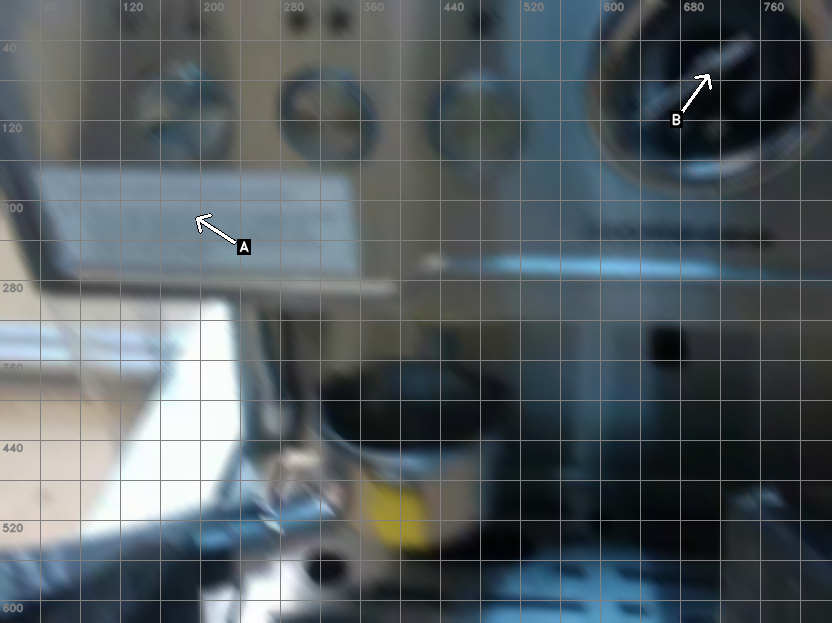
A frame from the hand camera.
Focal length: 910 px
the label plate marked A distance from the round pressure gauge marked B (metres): 0.112
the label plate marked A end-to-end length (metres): 0.072
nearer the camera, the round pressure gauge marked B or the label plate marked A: round pressure gauge
